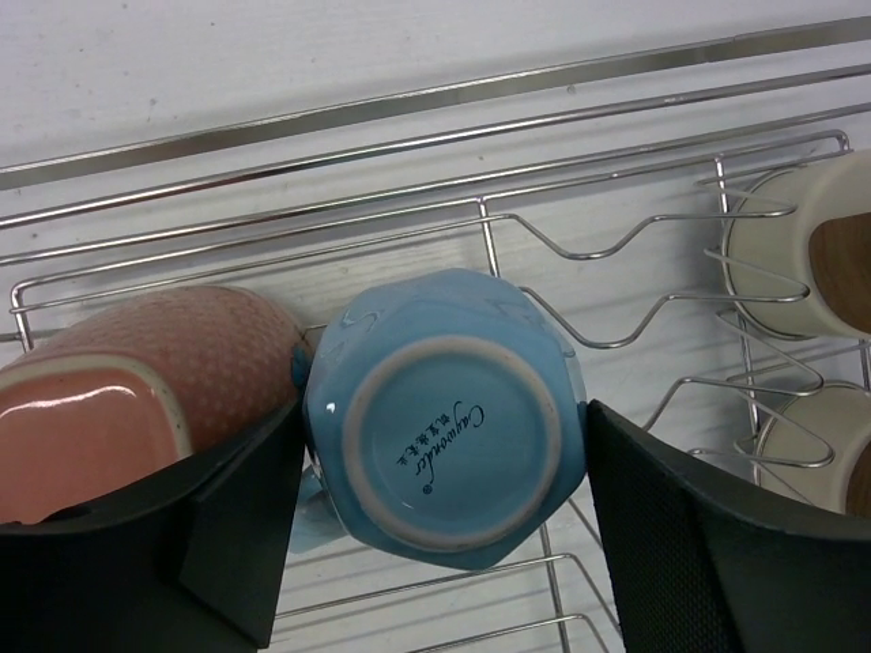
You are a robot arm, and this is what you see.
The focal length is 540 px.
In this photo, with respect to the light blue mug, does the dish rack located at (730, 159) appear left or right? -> right
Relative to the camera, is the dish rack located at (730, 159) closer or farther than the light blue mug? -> farther
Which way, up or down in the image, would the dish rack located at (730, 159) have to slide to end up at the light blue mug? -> down
